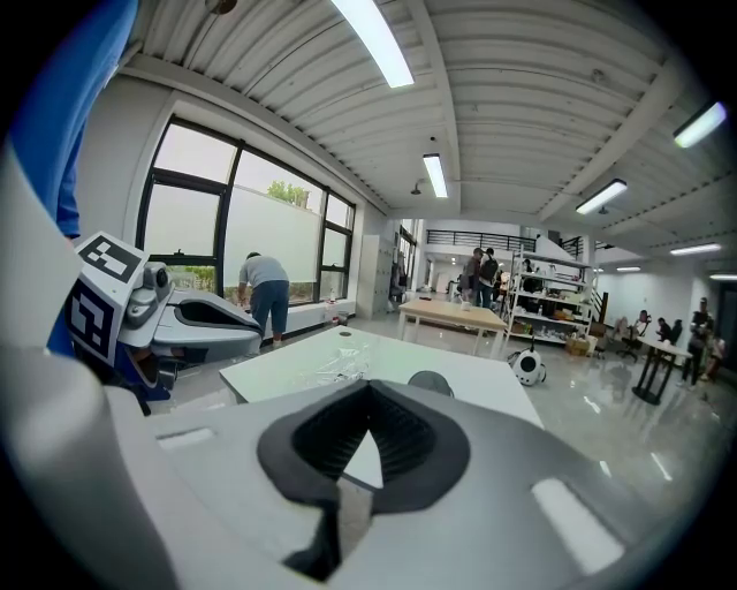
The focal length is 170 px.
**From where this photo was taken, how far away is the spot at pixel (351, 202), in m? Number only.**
3.619

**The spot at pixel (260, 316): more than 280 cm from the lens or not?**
no

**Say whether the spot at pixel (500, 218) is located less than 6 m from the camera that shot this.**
yes

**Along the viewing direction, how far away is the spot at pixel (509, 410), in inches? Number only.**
12.6

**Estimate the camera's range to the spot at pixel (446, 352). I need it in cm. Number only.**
70.8

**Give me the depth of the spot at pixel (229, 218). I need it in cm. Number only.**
164.0

